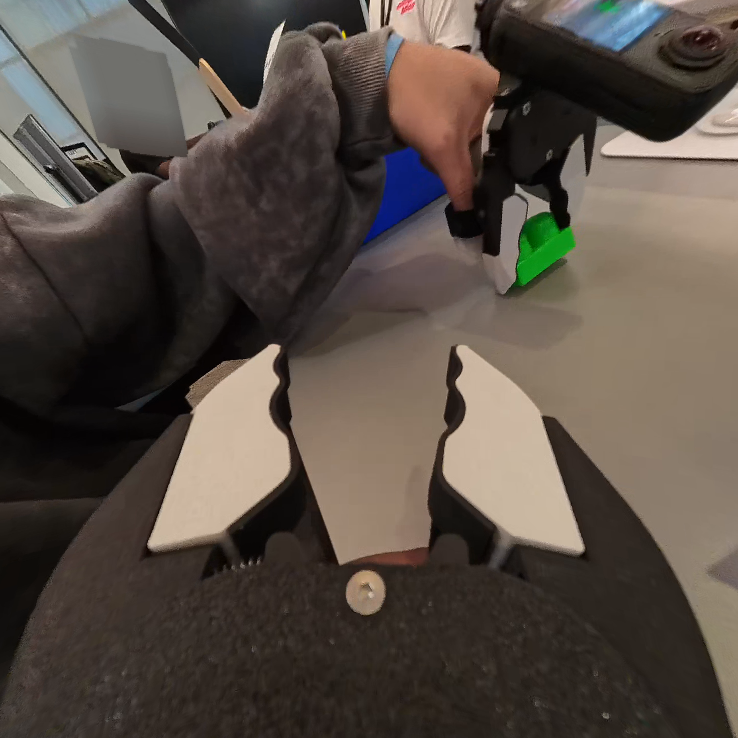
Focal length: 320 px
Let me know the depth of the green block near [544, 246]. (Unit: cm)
27 cm.
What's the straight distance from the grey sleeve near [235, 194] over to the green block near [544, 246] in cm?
Close to 26 cm.
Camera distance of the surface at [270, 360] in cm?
I'd say 11 cm.
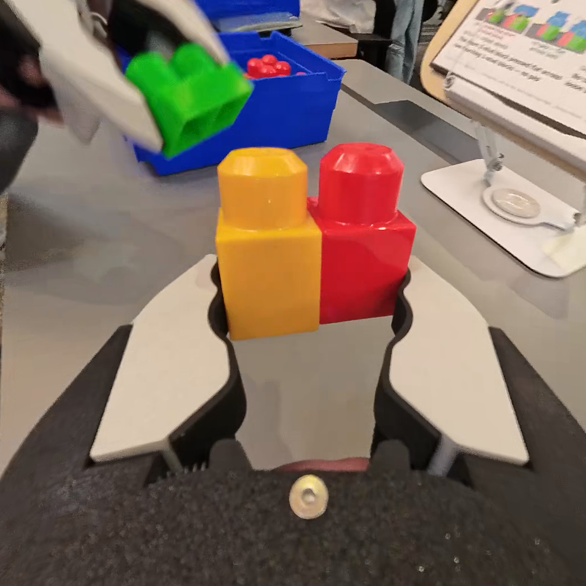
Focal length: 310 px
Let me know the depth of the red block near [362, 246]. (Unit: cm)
10 cm.
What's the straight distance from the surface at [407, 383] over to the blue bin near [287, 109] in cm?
Close to 44 cm.
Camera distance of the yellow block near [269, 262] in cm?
I'd say 10 cm.
